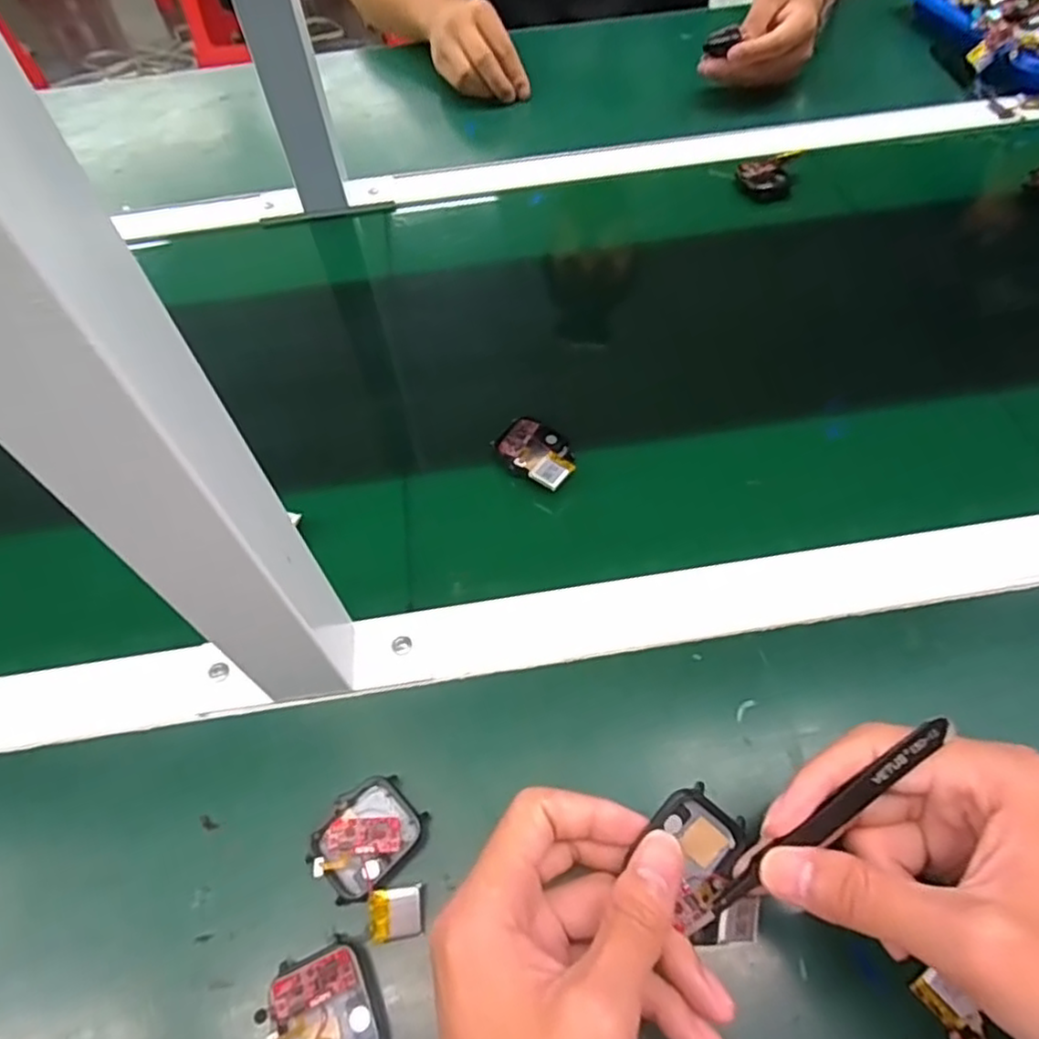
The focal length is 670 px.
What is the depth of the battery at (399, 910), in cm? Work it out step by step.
Opposite edges: (395, 887), (395, 940)
Real span ≈ 2.2 cm
Span in the image = 940 − 887 = 53 px
Depth = focal length × real span / span in the image = 670 × 2.2 / 53 = 27.8 cm
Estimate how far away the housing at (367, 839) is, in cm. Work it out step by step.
Opposite edges: (314, 878), (405, 796)
Real span ≈ 5.4 cm
Span in the image = √((405 − 314)² + (878 − 796)²) = 122 px
Depth = focal length × real span / span in the image = 670 × 5.4 / 122 = 29.7 cm
